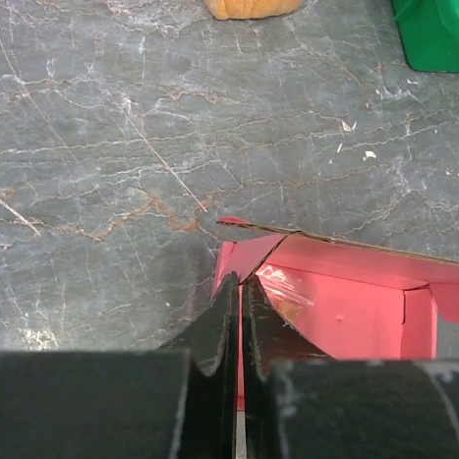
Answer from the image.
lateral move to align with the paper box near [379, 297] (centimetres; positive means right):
8
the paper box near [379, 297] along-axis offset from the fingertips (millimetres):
43
